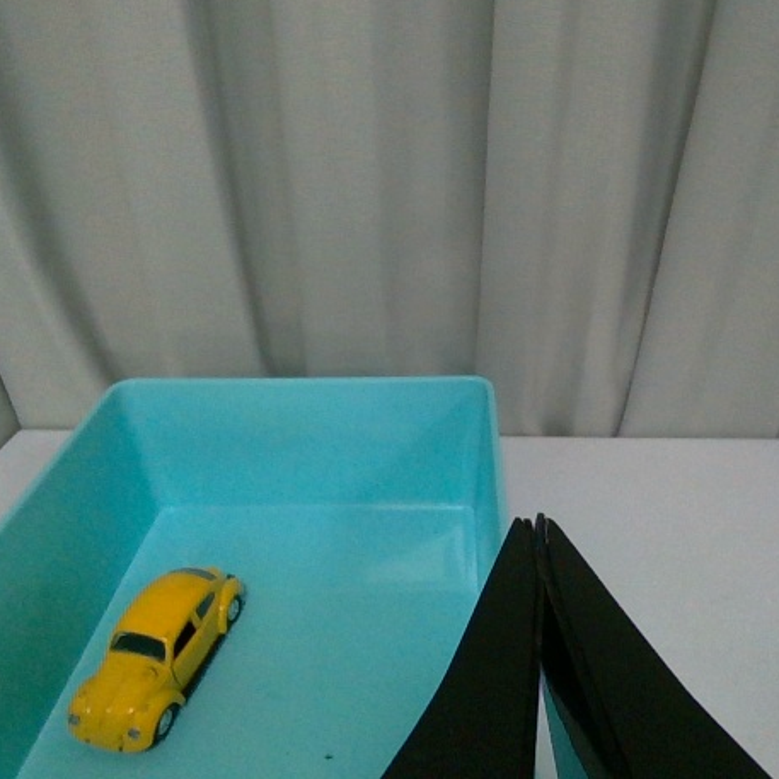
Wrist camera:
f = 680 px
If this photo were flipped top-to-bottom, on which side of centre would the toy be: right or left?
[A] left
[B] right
A
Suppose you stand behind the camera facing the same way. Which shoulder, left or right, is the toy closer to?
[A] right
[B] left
B
